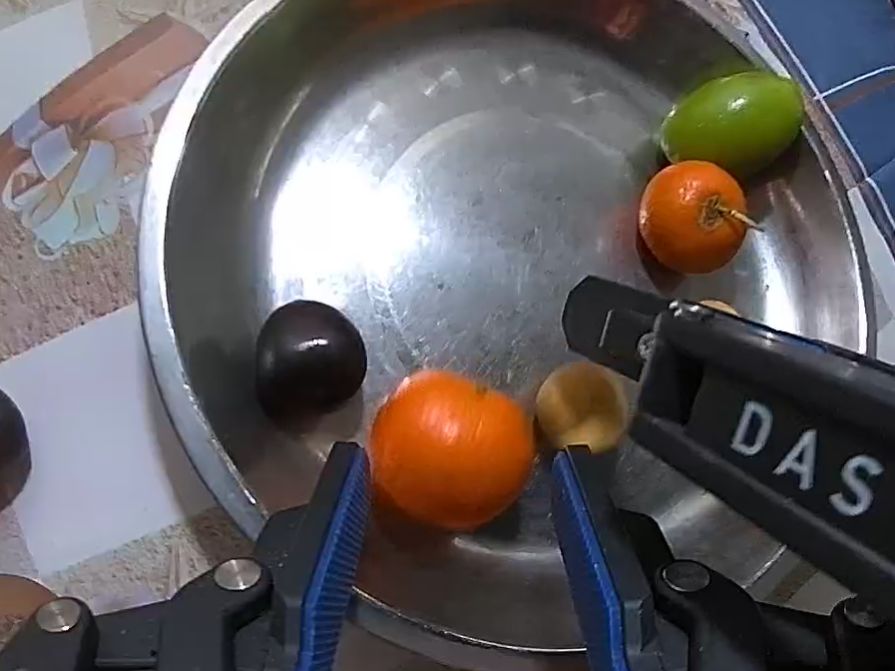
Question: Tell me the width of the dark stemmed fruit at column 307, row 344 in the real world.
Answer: 2.8 cm

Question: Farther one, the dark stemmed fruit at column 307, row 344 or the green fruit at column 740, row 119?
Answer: The green fruit

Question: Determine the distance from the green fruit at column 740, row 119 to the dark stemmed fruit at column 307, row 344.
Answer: 15.8 cm

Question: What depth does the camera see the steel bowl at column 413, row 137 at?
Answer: 19.6 cm

